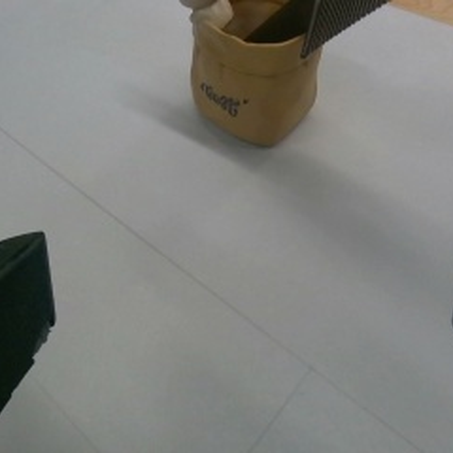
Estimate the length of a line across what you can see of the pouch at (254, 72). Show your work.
Actual size ≈ 7.7 cm
Opposite edges: (191, 72), (316, 72)
Size in the image = 316 − 191 = 125 px
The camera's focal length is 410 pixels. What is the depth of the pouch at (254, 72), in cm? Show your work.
Distance = focal length × actual size ÷ size in the image = 410 × 7.7 ÷ 125 = 25.3 cm
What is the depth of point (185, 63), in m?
0.33
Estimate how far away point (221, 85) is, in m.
0.24
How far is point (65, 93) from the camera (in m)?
0.32
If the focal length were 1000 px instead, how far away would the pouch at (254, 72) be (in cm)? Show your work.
Distance = focal length × actual size ÷ size in the image = 1000 × 7.7 ÷ 125 = 61.6 cm
